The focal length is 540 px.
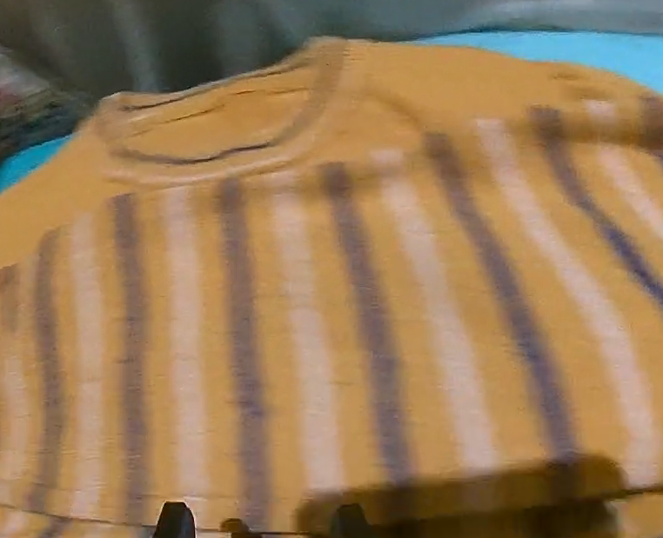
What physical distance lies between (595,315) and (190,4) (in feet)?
0.801

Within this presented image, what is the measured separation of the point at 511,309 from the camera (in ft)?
0.547

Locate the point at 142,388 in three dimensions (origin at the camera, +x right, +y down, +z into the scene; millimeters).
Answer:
(-68, 42, 182)

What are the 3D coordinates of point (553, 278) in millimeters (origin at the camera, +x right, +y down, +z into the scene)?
(74, 0, 168)

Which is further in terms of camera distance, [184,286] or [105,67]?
[105,67]

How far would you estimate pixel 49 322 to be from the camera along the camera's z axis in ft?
0.678

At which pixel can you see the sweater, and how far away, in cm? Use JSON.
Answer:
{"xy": [355, 337], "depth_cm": 17.6}

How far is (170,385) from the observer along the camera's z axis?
18.0 cm

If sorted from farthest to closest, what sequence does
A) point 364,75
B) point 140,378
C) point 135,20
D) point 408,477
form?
1. point 135,20
2. point 364,75
3. point 140,378
4. point 408,477

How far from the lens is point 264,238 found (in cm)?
20.6

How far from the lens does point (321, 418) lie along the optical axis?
6.38 inches

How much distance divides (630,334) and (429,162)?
9.7cm

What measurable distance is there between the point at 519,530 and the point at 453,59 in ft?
0.612

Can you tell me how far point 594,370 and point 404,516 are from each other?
0.073 metres

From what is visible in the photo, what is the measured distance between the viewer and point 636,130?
0.184 m

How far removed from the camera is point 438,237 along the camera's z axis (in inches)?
7.44

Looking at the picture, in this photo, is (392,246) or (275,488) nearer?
(275,488)

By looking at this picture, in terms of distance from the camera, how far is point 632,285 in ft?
0.526
